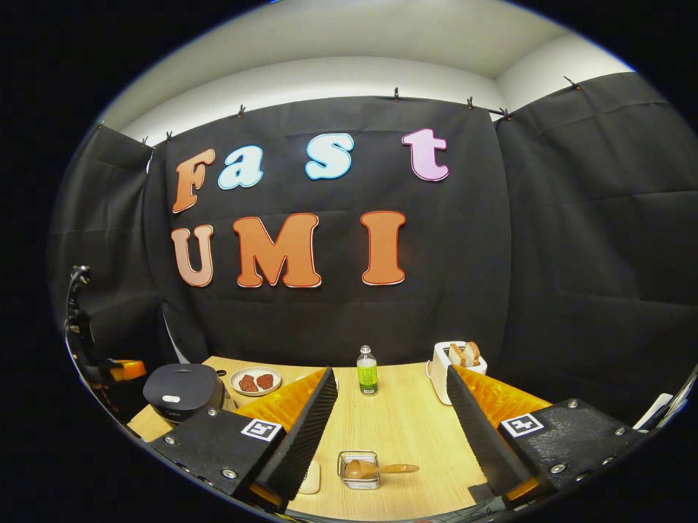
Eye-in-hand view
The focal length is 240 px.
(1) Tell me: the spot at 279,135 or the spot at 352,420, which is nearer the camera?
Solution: The spot at 352,420.
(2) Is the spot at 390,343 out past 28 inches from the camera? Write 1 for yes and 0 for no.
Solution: 1
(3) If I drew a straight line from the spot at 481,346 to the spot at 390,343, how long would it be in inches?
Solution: 16.5 inches.
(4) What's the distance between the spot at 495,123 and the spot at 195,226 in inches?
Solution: 61.9 inches.
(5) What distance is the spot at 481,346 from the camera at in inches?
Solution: 33.5 inches.
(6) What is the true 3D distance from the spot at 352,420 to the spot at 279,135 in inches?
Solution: 47.7 inches.
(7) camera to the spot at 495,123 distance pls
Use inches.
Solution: 32.4 inches.
